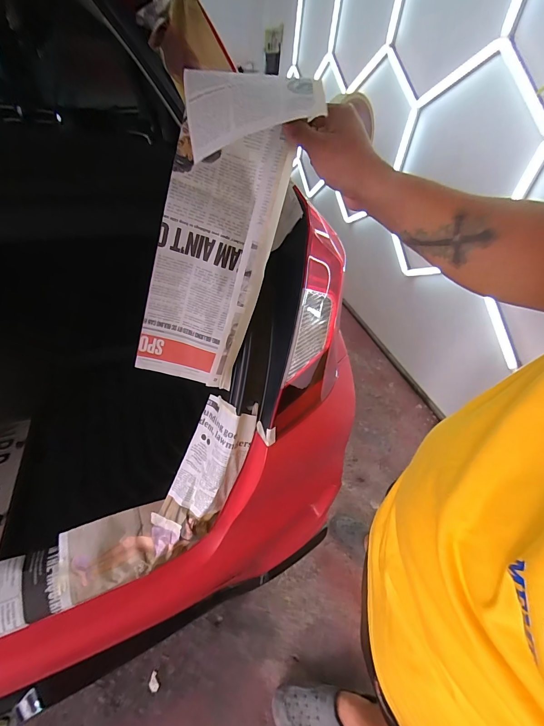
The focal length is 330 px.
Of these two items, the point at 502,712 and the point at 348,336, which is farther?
the point at 348,336

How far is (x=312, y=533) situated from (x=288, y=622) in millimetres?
371

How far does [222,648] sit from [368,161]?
1.22m

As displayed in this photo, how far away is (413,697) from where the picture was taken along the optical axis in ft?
1.19

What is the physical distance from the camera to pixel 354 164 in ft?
1.19

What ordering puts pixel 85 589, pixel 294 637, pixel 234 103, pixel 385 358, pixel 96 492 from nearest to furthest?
1. pixel 234 103
2. pixel 85 589
3. pixel 96 492
4. pixel 294 637
5. pixel 385 358

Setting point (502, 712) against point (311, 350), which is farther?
point (311, 350)

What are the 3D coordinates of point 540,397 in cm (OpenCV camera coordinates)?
(19.0, 2.4, 23.5)

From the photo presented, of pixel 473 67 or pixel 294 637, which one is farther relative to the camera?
pixel 473 67

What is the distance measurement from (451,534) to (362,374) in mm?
1710

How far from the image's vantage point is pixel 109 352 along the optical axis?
106.2 cm

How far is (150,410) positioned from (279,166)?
2.677ft

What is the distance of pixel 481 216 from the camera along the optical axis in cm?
34.6

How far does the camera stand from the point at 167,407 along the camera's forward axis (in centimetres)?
102.4

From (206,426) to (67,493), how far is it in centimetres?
48.3

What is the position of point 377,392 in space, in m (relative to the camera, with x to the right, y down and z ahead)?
(0.585, 0.162, 1.832)

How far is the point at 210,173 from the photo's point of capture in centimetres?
41.0

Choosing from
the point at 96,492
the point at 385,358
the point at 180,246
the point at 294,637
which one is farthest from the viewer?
the point at 385,358

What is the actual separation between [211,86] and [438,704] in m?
0.65

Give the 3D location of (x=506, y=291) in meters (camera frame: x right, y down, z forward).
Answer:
(0.256, -0.078, 0.362)

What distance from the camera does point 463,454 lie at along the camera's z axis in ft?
0.92

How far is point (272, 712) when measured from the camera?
0.85 meters

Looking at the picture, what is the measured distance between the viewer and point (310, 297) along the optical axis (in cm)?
52.3
